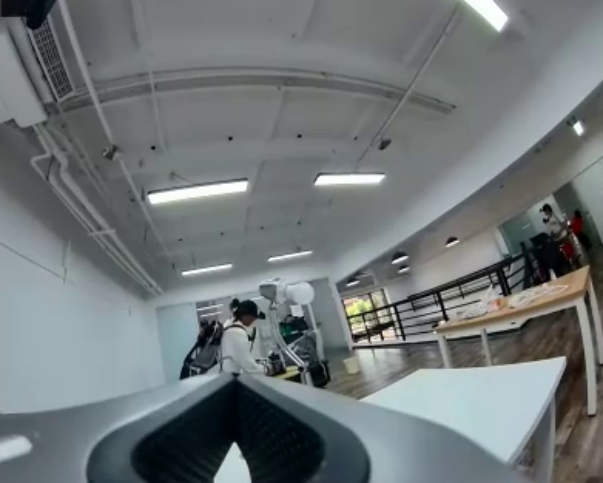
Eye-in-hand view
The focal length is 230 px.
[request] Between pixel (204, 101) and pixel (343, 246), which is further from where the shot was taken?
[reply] Pixel (343, 246) is farther.
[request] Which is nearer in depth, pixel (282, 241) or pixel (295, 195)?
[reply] The closer one is pixel (295, 195).
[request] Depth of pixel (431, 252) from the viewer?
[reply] The camera is 6.14 meters from pixel (431, 252).
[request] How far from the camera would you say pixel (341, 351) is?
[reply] I'd say 5.73 meters.
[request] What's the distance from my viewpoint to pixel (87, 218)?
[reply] It's roughly 1.99 meters from the lens.
